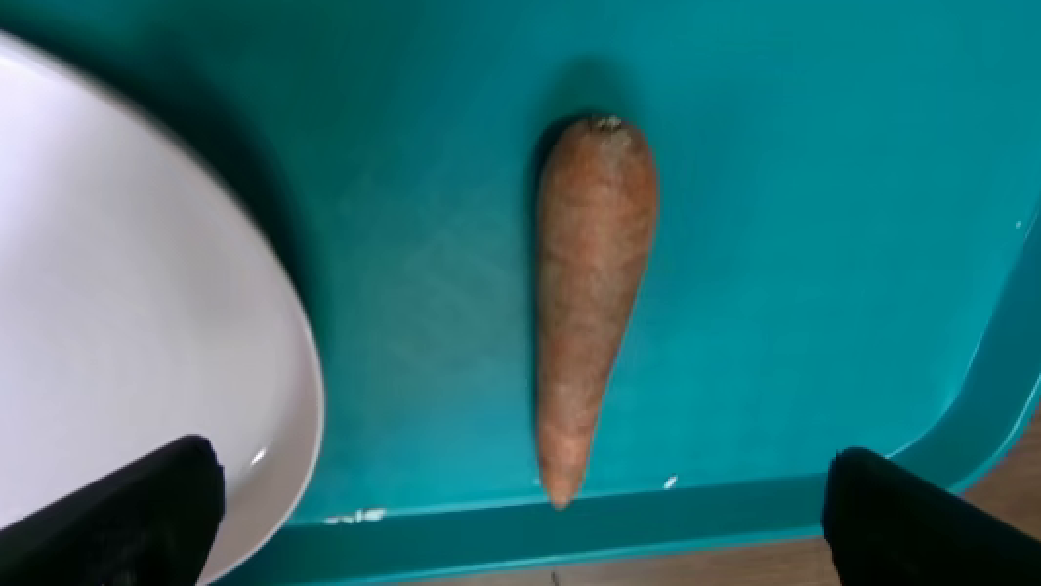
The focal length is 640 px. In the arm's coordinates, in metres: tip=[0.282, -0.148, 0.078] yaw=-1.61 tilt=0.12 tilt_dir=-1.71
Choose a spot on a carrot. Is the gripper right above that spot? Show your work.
Carrot: pixel (598, 176)
Spot straight below the gripper: (486, 236)
Error right in the picture ≈ 0.023 m
Error up in the picture ≈ 0.025 m
Picture right, in the arm's axes = (cos(yaw), sin(yaw)) = (cos(-1.61), sin(-1.61)) = (-0.039, -0.999)
Picture up, in the arm's axes = (-sin(yaw), cos(yaw)) = (0.999, -0.039)
Move = error right × picture right + error up × picture up = 0.023 × (-0.039, -0.999) + 0.025 × (0.999, -0.039) = (0.024, -0.024) m
Goal = tip + move = (0.282, -0.148) + (0.024, -0.024) = (0.306, -0.172) m
Length of the move = √(0.024² + (-0.024)²) = 0.034 m
Lined up (within 0.02 m)? 0.034 ≥ 0.02, so no
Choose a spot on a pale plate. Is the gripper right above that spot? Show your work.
Pale plate: pixel (104, 333)
Spot straight below the gripper: (486, 236)
Error right in the picture ≈ -0.100 m
Error up in the picture ≈ -0.022 m
Picture right, in the arm's axes = (cos(yaw), sin(yaw)) = (cos(-1.61), sin(-1.61)) = (-0.039, -0.999)
Picture up, in the arm's axes = (-sin(yaw), cos(yaw)) = (0.999, -0.039)
Move = error right × picture right + error up × picture up = -0.100 × (-0.039, -0.999) + (-0.022) × (0.999, -0.039) = (-0.018, 0.101) m
Goal = tip + move = (0.282, -0.148) + (-0.018, 0.101) = (0.264, -0.047) m
Length of the move = √((-0.018)² + 0.101²) = 0.103 m
Lined up (within 0.02 m)? 0.103 ≥ 0.02, so no
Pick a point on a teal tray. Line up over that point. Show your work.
Teal tray: pixel (864, 57)
Spot straight below the gripper: (486, 236)
Error right in the picture ≈ 0.095 m
Error up in the picture ≈ 0.046 m
Picture right, in the arm's axes = (cos(yaw), sin(yaw)) = (cos(-1.61), sin(-1.61)) = (-0.039, -0.999)
Picture up, in the arm's axes = (-sin(yaw), cos(yaw)) = (0.999, -0.039)
Move = error right × picture right + error up × picture up = 0.095 × (-0.039, -0.999) + 0.046 × (0.999, -0.039) = (0.042, -0.097) m
Goal = tip + move = (0.282, -0.148) + (0.042, -0.097) = (0.324, -0.245) m
Length of the move = √(0.042² + (-0.097)²) = 0.106 m
Lined up before moving (within 0.02 m)? 0.106 ≥ 0.02, so no
